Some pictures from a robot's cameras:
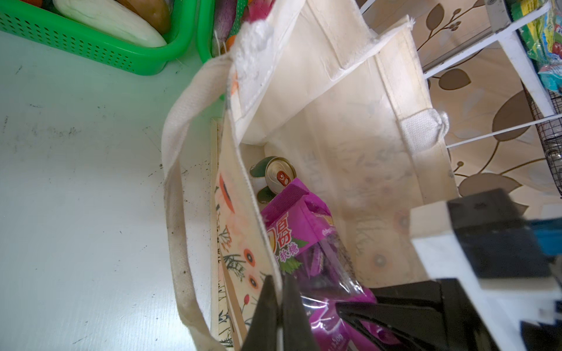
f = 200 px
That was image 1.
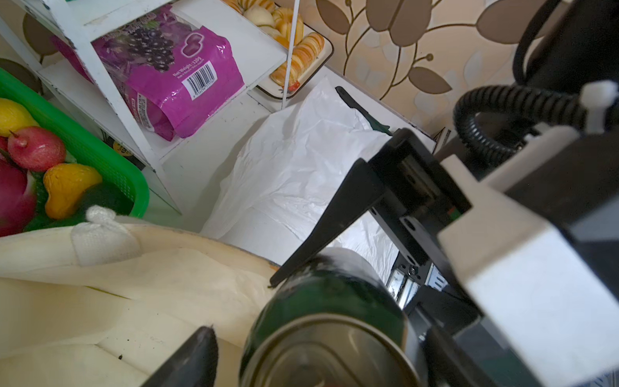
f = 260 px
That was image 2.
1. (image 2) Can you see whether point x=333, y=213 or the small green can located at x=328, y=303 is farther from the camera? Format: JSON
{"answer": "point x=333, y=213"}
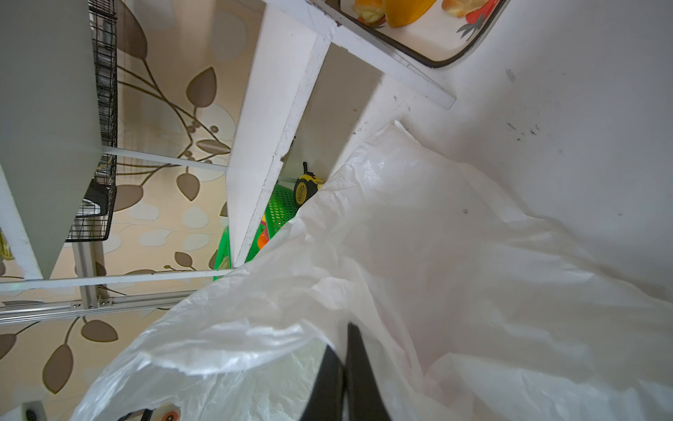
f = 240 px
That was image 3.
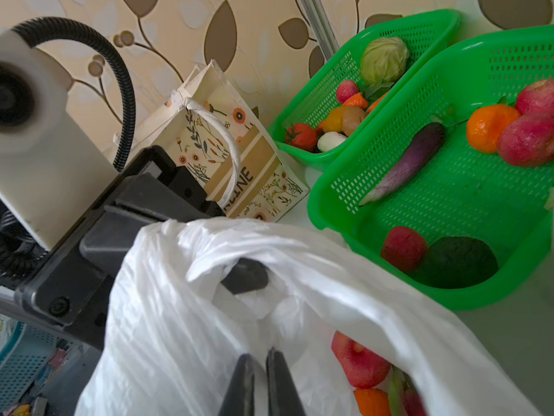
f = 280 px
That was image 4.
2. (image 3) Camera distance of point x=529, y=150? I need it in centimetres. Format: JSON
{"answer_cm": 19}
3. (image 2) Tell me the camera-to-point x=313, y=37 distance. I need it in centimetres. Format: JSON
{"answer_cm": 69}
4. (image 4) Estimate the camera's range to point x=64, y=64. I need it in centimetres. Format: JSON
{"answer_cm": 54}
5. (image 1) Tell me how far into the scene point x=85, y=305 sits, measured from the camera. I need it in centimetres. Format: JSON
{"answer_cm": 24}
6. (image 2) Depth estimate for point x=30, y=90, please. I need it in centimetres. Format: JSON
{"answer_cm": 41}
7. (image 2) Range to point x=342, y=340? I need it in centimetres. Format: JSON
{"answer_cm": 8}
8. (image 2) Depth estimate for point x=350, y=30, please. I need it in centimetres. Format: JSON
{"answer_cm": 67}
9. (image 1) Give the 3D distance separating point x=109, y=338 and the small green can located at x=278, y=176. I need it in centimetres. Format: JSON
{"answer_cm": 28}
